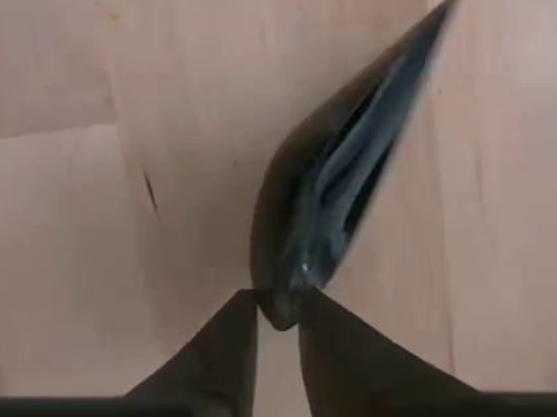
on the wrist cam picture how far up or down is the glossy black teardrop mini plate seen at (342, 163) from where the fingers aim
Seen from the wrist camera, the glossy black teardrop mini plate seen at (342, 163) sits off the gripper axis vertically, at 3.4 centimetres up.
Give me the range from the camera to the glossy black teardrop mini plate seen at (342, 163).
Relative to the camera, the glossy black teardrop mini plate seen at (342, 163) sits at a depth of 10.5 centimetres.
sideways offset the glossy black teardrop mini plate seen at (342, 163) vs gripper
The lateral move that lines the hand up with the glossy black teardrop mini plate seen at (342, 163) is 1.4 centimetres to the right.
